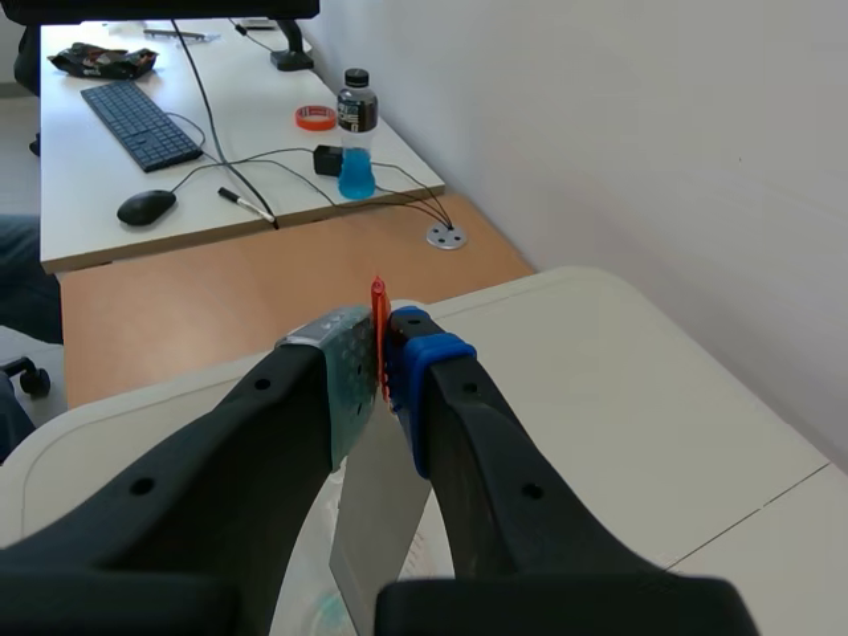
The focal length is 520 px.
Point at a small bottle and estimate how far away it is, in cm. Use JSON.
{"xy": [358, 100], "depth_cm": 84.1}
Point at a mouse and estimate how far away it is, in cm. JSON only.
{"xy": [142, 208], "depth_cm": 84.9}
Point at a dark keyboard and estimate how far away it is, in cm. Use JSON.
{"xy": [151, 138], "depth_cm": 103.0}
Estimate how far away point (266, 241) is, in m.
0.867
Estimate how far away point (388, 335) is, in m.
0.123
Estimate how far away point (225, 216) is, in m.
0.889
